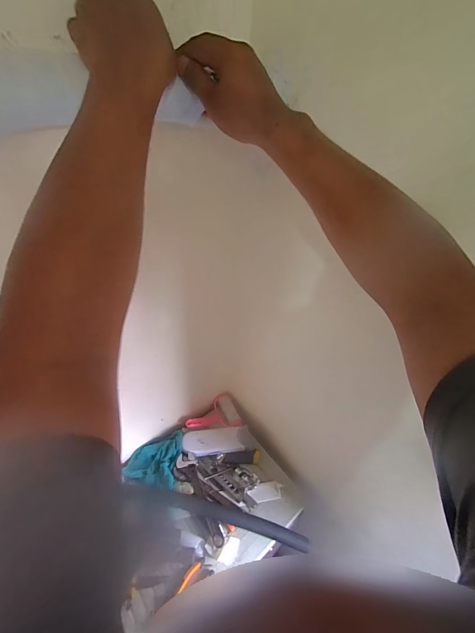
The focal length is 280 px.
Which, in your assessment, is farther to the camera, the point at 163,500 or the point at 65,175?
the point at 163,500

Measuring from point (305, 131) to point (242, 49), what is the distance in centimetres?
11.2

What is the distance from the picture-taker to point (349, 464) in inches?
30.11

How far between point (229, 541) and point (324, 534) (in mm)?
277

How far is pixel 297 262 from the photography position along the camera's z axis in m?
0.71

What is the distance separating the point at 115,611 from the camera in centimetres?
17.0

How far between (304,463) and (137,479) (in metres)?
0.49

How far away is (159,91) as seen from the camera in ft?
0.85

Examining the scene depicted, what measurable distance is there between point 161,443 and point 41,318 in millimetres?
754

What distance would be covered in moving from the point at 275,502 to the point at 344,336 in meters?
0.49

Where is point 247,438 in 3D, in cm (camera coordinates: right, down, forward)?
(3.0, 38.3, 88.2)

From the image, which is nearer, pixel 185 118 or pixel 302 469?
pixel 185 118

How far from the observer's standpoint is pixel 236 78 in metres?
0.29

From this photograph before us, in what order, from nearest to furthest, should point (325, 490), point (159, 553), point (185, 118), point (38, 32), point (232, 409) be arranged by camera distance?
point (38, 32)
point (185, 118)
point (159, 553)
point (325, 490)
point (232, 409)

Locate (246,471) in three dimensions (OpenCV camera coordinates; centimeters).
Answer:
(2.5, 45.0, 81.5)

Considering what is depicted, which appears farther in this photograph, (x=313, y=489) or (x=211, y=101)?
(x=313, y=489)

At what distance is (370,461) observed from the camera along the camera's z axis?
2.363ft

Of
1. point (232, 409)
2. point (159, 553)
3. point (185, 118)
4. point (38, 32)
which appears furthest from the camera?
point (232, 409)

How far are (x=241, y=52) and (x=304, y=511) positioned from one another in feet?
3.33

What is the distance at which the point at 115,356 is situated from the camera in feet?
0.79

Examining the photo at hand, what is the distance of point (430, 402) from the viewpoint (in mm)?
228

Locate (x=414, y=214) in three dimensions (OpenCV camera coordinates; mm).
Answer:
(165, -95, 262)

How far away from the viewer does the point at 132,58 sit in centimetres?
22.9
